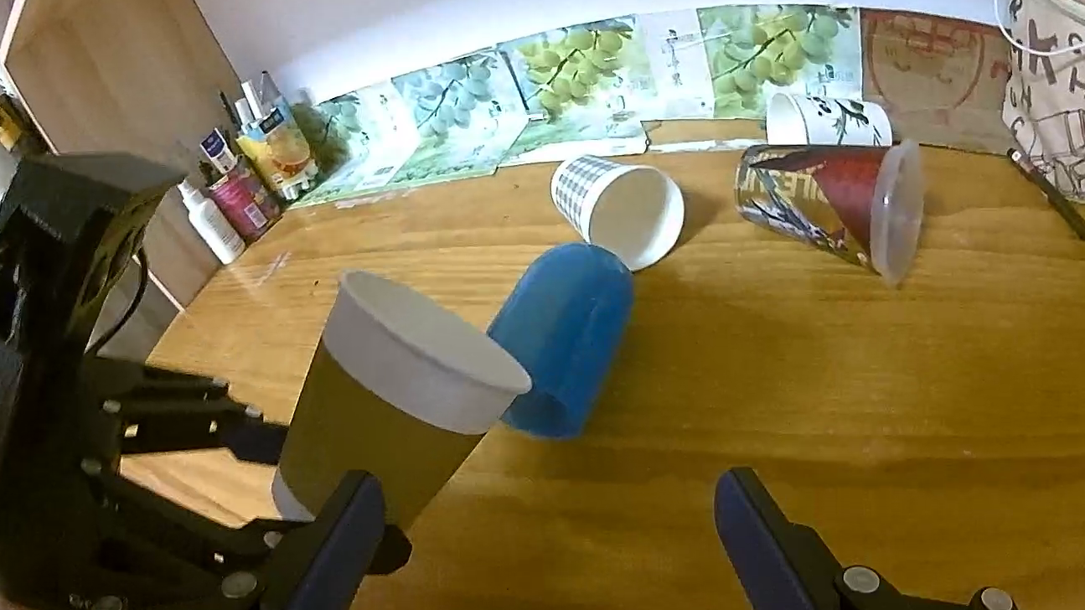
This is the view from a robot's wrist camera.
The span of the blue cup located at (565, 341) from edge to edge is 0.06 m.
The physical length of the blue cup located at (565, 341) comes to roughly 0.11 m.
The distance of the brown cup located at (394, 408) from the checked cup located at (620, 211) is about 0.22 m.
